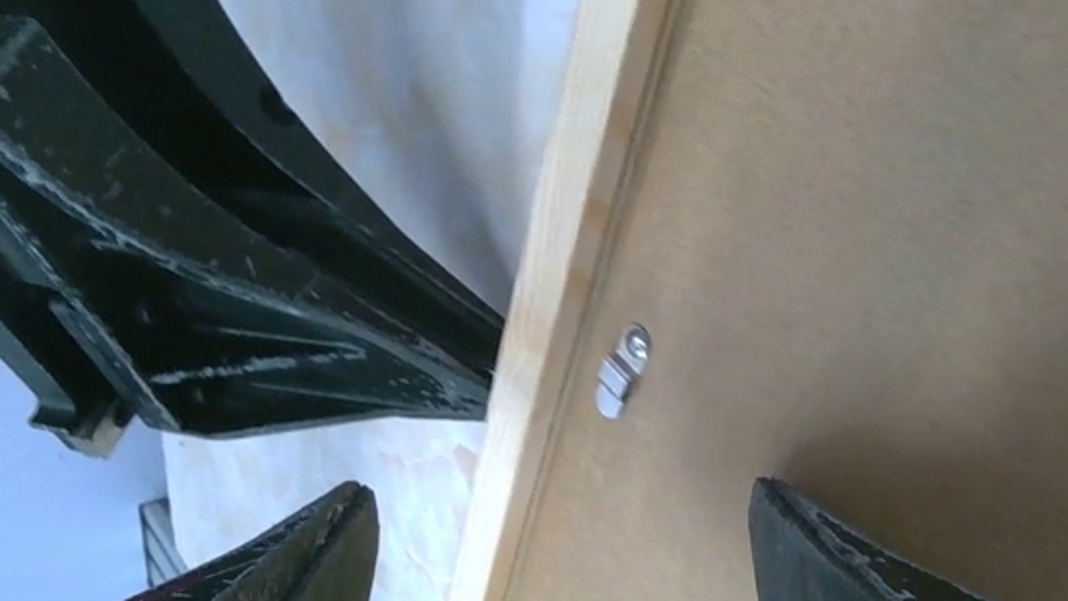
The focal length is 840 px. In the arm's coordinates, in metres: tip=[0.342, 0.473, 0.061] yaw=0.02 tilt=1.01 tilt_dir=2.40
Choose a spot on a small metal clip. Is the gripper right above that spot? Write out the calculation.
Small metal clip: at (628, 359)
Going straight down, the gripper lands at: (681, 458)
Error right in the image ≈ -0.014 m
Error up in the image ≈ 0.017 m
Image right, in the arm's axes = (cos(yaw), sin(yaw)) = (cos(0.02), sin(0.02)) = (1.000, 0.020)
Image up, in the arm's axes = (-sin(yaw), cos(yaw)) = (-0.020, 1.000)
Move = error right × image right + error up × image up = -0.014 × (1.000, 0.020) + 0.017 × (-0.020, 1.000) = (-0.014, 0.017) m
Goal = tip + move = (0.342, 0.473) + (-0.014, 0.017) = (0.328, 0.490) m
Length of the move = √((-0.014)² + 0.017²) = 0.022 m
Lined up (within 0.02 m)? 0.022 ≥ 0.02, so no
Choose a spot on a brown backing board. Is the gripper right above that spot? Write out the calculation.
Brown backing board: at (1010, 262)
Going straight down, the gripper lands at: (681, 458)
Error right in the image ≈ 0.059 m
Error up in the image ≈ 0.044 m
Image right, in the arm's axes = (cos(yaw), sin(yaw)) = (cos(0.02), sin(0.02)) = (1.000, 0.020)
Image up, in the arm's axes = (-sin(yaw), cos(yaw)) = (-0.020, 1.000)
Move = error right × image right + error up × image up = 0.059 × (1.000, 0.020) + 0.044 × (-0.020, 1.000) = (0.058, 0.045) m
Goal = tip + move = (0.342, 0.473) + (0.058, 0.045) = (0.400, 0.518) m
Length of the move = √(0.058² + 0.045²) = 0.073 m
Lined up (within 0.02 m)? 0.073 ≥ 0.02, so no
